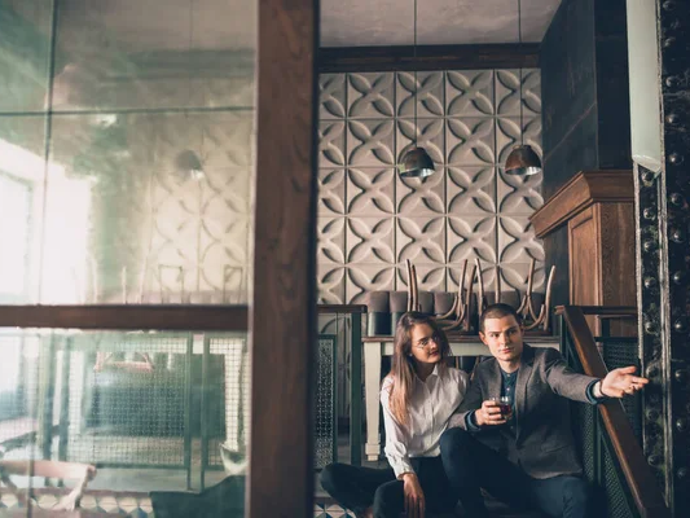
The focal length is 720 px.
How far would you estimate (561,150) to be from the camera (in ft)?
21.0

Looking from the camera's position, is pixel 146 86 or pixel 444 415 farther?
pixel 444 415

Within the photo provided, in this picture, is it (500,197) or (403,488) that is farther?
(500,197)

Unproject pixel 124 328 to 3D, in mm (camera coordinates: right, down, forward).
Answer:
(-412, 130, 1335)

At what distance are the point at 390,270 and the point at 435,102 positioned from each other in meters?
1.78

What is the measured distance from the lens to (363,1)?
6.47 metres

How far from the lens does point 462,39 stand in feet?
23.7

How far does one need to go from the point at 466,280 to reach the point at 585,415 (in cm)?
430

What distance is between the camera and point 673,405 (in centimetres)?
237

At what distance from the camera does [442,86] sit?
740 centimetres

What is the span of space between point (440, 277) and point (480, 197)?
2.96 ft

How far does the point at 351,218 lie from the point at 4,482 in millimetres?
6055

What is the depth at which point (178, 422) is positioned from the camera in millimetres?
1372

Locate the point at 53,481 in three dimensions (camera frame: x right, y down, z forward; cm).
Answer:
(-56, 42, 136)

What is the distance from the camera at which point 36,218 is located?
1388 mm

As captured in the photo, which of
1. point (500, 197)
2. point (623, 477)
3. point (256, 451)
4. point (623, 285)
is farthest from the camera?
point (500, 197)

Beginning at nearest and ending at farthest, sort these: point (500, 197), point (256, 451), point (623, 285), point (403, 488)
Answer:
1. point (256, 451)
2. point (403, 488)
3. point (623, 285)
4. point (500, 197)

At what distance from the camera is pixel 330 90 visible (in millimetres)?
7448

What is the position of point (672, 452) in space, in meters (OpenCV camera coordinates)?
(1.06, 0.63, 2.35)

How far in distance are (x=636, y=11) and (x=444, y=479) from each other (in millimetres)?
2019

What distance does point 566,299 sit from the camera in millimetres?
6106

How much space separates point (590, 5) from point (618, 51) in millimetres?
409

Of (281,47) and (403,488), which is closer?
(281,47)
